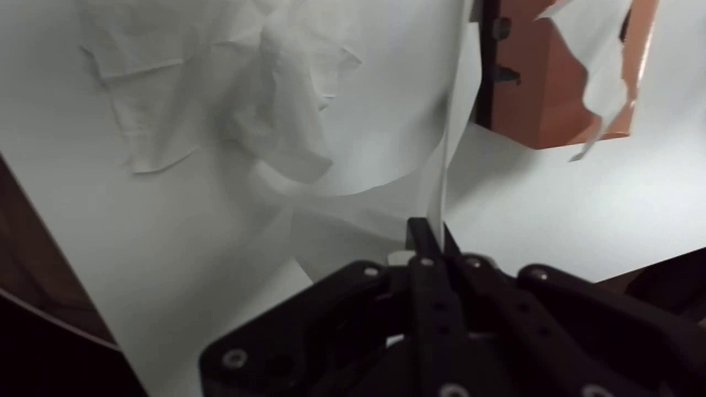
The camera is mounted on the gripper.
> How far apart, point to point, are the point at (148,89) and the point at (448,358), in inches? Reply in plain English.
Around 17.0 inches.
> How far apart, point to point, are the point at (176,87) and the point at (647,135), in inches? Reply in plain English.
Around 25.4 inches.
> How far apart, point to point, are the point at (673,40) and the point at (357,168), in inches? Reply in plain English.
Around 18.2 inches.
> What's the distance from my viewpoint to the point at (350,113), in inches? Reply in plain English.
I'd say 18.7 inches.
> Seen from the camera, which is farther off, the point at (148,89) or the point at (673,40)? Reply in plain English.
That's the point at (673,40).
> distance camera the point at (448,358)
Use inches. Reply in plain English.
Around 3.1 inches.
